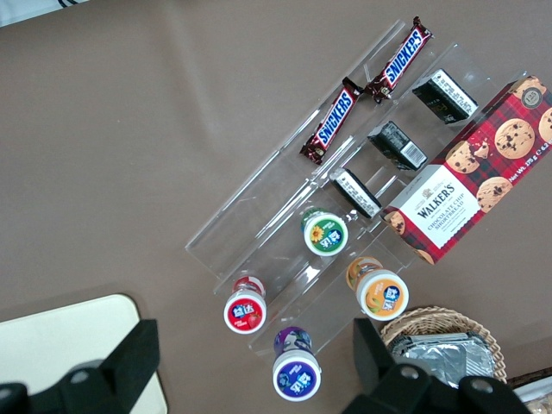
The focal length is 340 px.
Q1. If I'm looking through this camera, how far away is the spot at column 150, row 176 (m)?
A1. Approx. 0.561 meters

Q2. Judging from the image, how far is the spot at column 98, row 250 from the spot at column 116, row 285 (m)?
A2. Approx. 0.065 meters

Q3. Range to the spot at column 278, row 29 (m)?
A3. Approx. 0.548 meters

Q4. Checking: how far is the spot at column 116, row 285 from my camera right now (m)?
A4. Approx. 0.578 meters

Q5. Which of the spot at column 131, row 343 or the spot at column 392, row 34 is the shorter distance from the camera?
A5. The spot at column 131, row 343

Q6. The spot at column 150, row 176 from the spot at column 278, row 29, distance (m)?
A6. Approx. 0.313 meters

